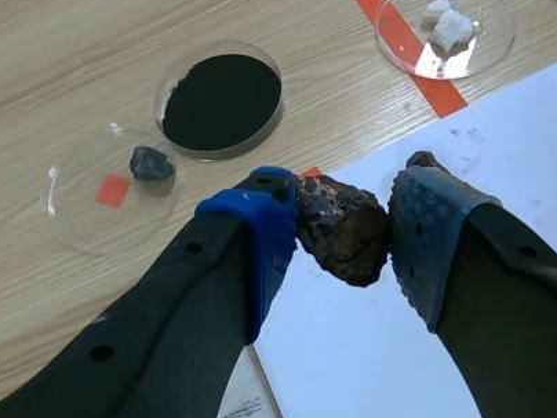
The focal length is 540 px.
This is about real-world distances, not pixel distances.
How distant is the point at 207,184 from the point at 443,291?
0.243 m

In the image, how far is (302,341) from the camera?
29.5 centimetres

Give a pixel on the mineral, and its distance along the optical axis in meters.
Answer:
(339, 218), 0.144 meters

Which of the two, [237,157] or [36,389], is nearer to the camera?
[36,389]

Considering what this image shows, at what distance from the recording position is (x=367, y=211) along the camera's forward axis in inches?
5.72

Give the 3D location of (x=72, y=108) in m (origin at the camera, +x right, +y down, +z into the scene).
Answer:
(-0.151, -0.074, 0.400)

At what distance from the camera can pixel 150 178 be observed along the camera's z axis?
0.343 meters

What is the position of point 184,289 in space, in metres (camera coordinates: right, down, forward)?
(-0.016, 0.013, 0.092)

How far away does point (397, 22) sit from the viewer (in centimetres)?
37.3

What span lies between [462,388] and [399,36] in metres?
0.231

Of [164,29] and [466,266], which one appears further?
[164,29]

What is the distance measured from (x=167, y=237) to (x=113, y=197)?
0.168ft

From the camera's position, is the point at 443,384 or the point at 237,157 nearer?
the point at 443,384

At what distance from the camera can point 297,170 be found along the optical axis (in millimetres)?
341

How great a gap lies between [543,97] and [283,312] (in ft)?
0.680

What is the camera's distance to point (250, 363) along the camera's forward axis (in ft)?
0.959

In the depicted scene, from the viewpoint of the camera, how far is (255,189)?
0.437 ft

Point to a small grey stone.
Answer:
[153,164]

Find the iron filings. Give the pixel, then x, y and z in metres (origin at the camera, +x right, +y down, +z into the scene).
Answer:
[222,101], at (-0.038, -0.074, 0.371)

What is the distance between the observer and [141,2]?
0.435 metres
